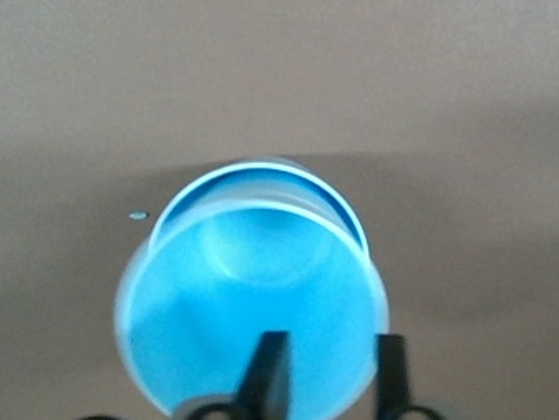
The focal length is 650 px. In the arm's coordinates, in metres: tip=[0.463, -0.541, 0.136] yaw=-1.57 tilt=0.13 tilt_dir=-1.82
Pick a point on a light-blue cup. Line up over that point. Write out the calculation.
Light-blue cup: at (257, 251)
Spot straight below the gripper: (314, 257)
Offset right in the image ≈ -0.025 m
Offset up in the image ≈ 0.003 m
Image right, in the arm's axes = (cos(yaw), sin(yaw)) = (cos(-1.57), sin(-1.57)) = (0.001, -1.000)
Image up, in the arm's axes = (-sin(yaw), cos(yaw)) = (1.000, 0.001)
Move = offset right * image right + offset up * image up = -0.025 * (0.001, -1.000) + 0.003 * (1.000, 0.001) = (0.003, 0.025) m
Goal = tip + move = (0.463, -0.541) + (0.003, 0.025) = (0.466, -0.516) m
Length of the move = sqrt(0.003^2 + 0.025^2) = 0.025 m
Lined up to begin with (within 0.02 m)? 0.025 >= 0.02, so no
